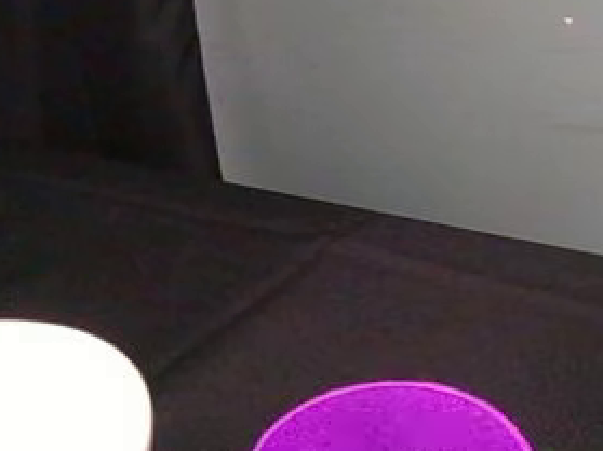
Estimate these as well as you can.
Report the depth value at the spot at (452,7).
72.0 cm.
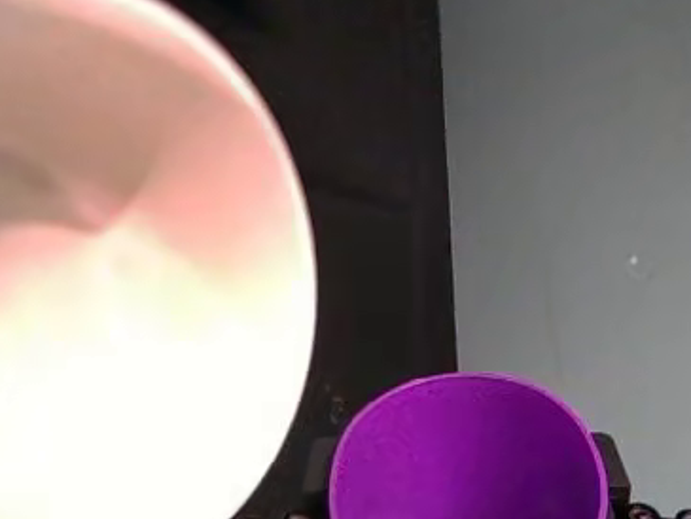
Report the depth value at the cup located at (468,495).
17.0 cm.
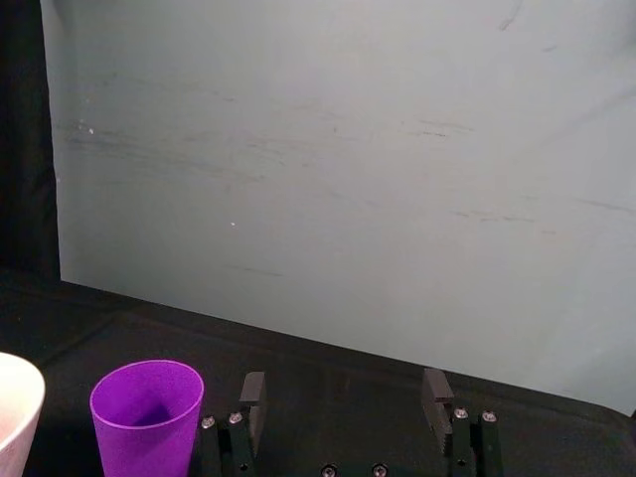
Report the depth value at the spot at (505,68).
61.9 cm.
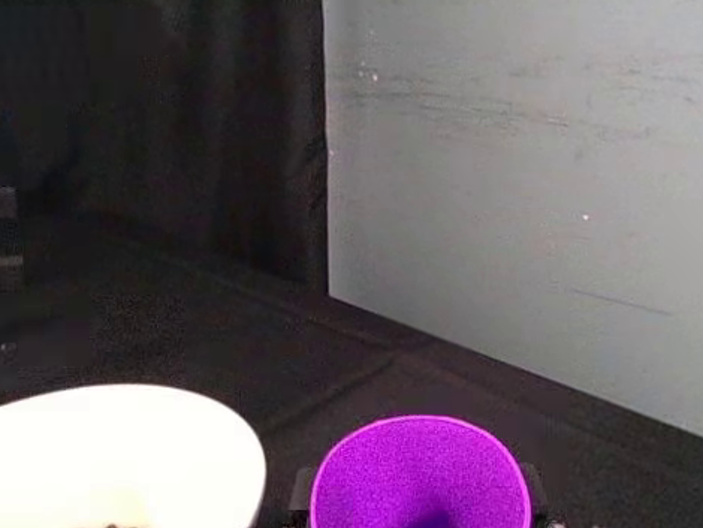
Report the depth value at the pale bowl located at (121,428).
25.1 cm.
